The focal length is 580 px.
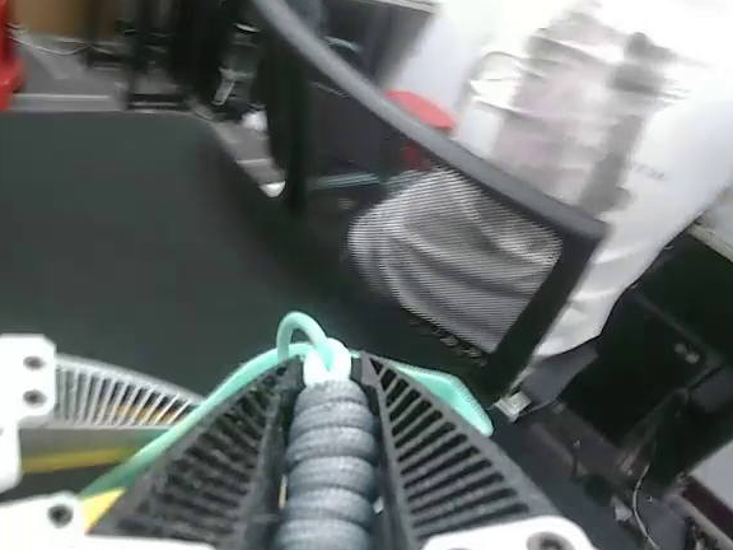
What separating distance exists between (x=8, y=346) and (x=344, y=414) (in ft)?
0.351

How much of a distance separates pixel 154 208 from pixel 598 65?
0.484 m

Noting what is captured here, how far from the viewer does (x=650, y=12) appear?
2.013ft

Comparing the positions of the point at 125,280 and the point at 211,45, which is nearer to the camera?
the point at 125,280

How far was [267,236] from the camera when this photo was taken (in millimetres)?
587

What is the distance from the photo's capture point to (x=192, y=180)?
23.93 inches

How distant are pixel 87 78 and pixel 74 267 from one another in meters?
1.786

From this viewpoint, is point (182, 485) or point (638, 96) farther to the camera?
point (638, 96)

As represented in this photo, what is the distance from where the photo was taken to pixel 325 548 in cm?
9.1

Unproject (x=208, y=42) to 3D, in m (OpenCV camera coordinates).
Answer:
(-0.548, -0.803, 2.012)

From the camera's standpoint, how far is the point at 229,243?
0.553 m

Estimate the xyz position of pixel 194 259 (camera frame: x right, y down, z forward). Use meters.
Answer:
(-0.153, -0.014, 0.517)

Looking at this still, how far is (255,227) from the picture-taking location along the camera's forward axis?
58.9 centimetres

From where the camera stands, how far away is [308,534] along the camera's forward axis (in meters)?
0.092

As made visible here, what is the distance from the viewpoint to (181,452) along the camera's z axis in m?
0.092

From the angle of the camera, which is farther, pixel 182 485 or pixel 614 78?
pixel 614 78

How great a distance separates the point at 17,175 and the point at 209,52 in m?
1.691

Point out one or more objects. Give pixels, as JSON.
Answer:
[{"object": "grey cord", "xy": [325, 466]}, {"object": "mesh chair", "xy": [481, 245]}]
